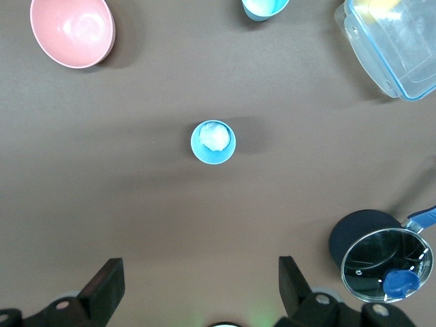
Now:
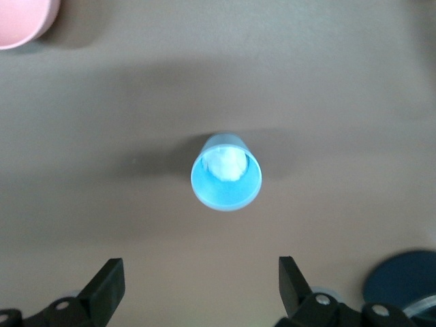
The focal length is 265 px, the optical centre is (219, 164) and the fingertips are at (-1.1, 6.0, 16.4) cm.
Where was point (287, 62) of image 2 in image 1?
[252, 72]
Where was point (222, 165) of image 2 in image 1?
[212, 139]
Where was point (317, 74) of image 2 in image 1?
[273, 79]
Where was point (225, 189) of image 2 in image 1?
[214, 155]
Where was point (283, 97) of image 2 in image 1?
[252, 94]
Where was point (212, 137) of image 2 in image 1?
[205, 121]
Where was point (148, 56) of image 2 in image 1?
[164, 71]
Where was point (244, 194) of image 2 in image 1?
[226, 156]
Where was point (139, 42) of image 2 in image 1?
[159, 62]
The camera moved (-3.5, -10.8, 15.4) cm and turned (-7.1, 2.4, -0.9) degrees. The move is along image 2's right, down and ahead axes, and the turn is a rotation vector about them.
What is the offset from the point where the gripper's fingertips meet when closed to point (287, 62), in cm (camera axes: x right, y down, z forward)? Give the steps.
In image 1: (252, 72)
Lens distortion: small
With the camera's turn undone = (252, 72) rotated by (7.1, -2.4, 0.9) degrees = (244, 34)
Shift in x = 244 - 287 = -43 px
Pixels from centre = 244 - 219 = 25 px
Depth = (focal length × move right - pixels from centre × move ahead) / shift = (265 × (-3.5) - 25 × 15.4) / (-43) = (-927.5 - 385) / (-43) = -1312.5 / (-43) = 30.5 cm
Right of the camera ≈ 7.8 cm
Down from the camera ≈ -11.9 cm
From the fingertips = (right, down, depth) - fingertips = (7.8, -11.9, 30.5) - (-1.1, 6.0, 16.4) = (8.9, -17.9, 14.1) cm
Between the fingers? no
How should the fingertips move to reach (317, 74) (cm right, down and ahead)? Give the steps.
In image 1: (273, 79)
Lens distortion: small
With the camera's turn undone = (273, 79) rotated by (7.1, -2.4, 0.9) degrees = (266, 43)
Shift in x = 266 - 317 = -51 px
Pixels from centre = 266 - 219 = 47 px
Depth = (focal length × move right - pixels from centre × move ahead) / shift = (265 × (-3.5) - 47 × 15.4) / (-51) = (-927.5 - 723.8) / (-51) = -1651.3 / (-51) = 32.4 cm
Right of the camera = (x - centre x) × depth / focal length = (317 - 219) × 32.4 / 265 = 12.0 cm
Down from the camera = (y - centre y) × depth / focal length = (74 - 164) × 32.4 / 265 = -11.0 cm
From the fingertips = (right, down, depth) - fingertips = (12.0, -11.0, 32.4) - (-1.1, 6.0, 16.4) = (13.1, -17.0, 16.0) cm
Between the fingers? no
